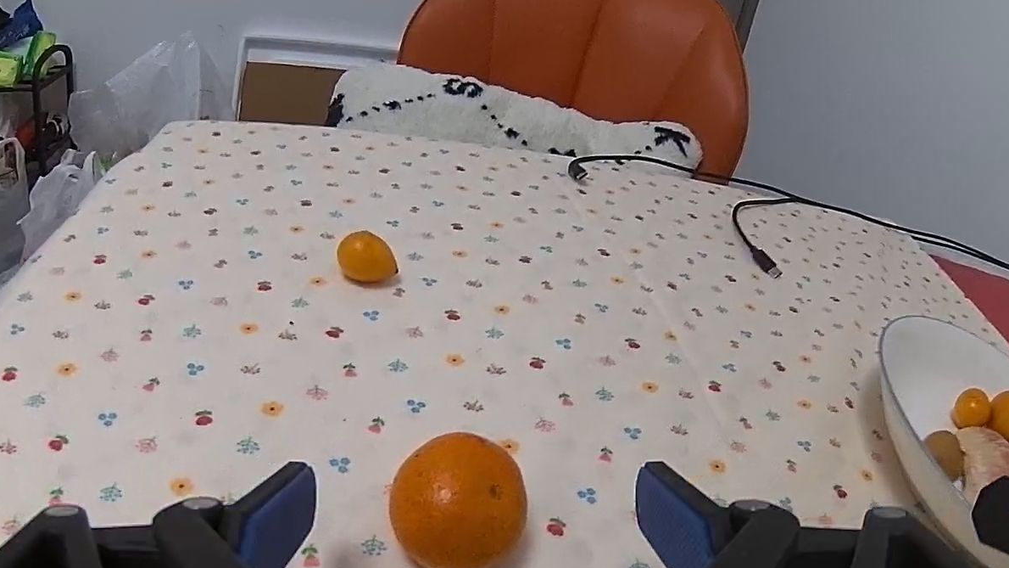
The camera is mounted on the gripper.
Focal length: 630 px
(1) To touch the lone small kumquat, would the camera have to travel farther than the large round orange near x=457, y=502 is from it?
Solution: yes
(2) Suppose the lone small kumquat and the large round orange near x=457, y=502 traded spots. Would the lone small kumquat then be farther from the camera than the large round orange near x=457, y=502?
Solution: no
